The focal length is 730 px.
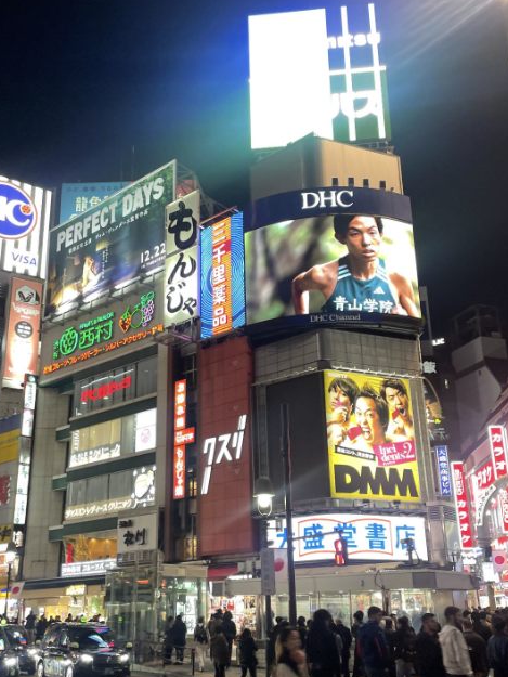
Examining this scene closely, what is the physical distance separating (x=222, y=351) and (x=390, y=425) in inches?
418

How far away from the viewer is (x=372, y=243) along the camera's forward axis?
41.7m

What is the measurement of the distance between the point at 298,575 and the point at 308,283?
52.2 ft

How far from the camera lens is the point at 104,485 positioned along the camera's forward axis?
47279 mm

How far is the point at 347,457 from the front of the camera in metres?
38.1

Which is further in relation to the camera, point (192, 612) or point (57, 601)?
point (57, 601)

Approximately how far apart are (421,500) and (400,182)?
22.3 meters

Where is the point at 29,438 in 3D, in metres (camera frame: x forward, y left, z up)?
(54.47, 17.02, -7.57)

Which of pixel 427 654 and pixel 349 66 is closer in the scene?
pixel 427 654

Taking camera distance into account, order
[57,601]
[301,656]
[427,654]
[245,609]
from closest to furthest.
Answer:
[301,656]
[427,654]
[245,609]
[57,601]

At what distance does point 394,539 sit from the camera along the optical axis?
3702cm

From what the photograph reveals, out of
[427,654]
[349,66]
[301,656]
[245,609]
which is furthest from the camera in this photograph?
[349,66]

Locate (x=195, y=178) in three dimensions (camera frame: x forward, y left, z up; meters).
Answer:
(53.54, 4.29, 11.71)

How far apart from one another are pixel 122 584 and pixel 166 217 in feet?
85.6

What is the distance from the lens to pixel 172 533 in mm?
41878

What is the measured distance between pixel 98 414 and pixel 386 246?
22.2 metres

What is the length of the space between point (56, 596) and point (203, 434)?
16191 millimetres

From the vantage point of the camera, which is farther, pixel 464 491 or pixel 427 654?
pixel 464 491

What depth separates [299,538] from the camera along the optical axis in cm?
3689

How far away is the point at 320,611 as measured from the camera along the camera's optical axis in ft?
37.0

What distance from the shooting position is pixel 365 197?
42649 mm

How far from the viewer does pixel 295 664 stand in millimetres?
7317

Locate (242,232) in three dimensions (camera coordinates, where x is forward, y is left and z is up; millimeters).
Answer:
(43825, 725, 6350)
